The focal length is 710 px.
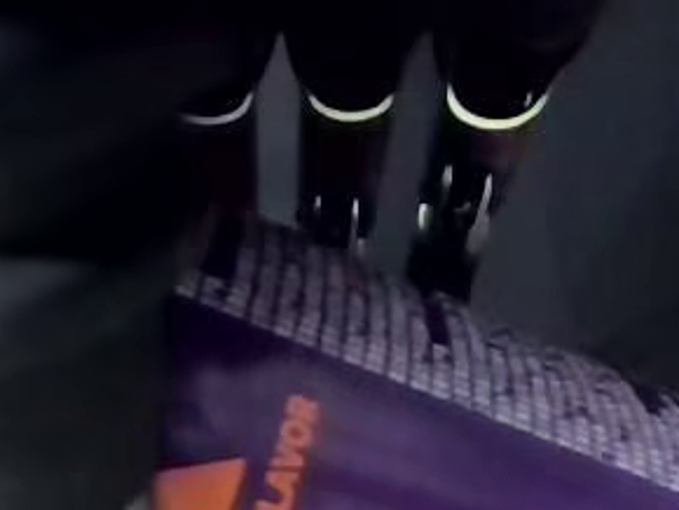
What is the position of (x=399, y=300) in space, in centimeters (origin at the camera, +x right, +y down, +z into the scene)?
(0.8, 0.6, 10.0)

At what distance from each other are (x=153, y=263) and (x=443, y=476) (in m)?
0.046

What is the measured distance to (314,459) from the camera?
3.14 inches

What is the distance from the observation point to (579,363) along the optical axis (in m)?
0.112

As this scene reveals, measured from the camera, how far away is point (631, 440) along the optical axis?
101 mm

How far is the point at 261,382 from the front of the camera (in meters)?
0.080

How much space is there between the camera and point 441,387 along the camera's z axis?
90 millimetres

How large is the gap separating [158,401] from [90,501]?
11 mm

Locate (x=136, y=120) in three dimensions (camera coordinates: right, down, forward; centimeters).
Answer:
(-1.5, -1.0, 5.4)

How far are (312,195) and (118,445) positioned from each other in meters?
0.091

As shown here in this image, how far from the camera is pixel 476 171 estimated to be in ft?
0.410

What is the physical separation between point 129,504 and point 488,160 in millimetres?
83

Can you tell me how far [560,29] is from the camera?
0.307 feet

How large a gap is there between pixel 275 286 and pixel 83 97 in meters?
0.044

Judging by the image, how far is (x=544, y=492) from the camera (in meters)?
0.089

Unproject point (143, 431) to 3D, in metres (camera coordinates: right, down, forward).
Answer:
(-0.018, 0.016, 0.063)

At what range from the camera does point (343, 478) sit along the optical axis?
80 millimetres
